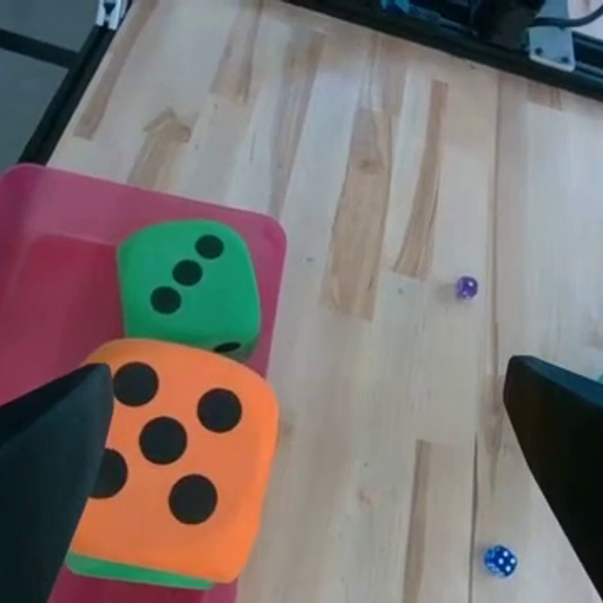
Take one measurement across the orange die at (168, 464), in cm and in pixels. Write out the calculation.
Physical span: about 7.8 cm
Edge pixels: (149, 569), (191, 349)
Apparent span = sqrt((191 - 149)^2 + (569 - 349)^2) = 224 px
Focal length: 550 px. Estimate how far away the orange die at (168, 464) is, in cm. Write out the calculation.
Distance = focal length * physical span / apparent span = 550 * 7.8 / 224 = 19.2 cm
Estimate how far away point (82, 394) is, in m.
0.09
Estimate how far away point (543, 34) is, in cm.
56.4
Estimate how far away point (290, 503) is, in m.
0.35
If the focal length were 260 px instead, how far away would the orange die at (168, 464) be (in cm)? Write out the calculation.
Distance = focal length * physical span / apparent span = 260 * 7.8 / 224 = 9.1 cm
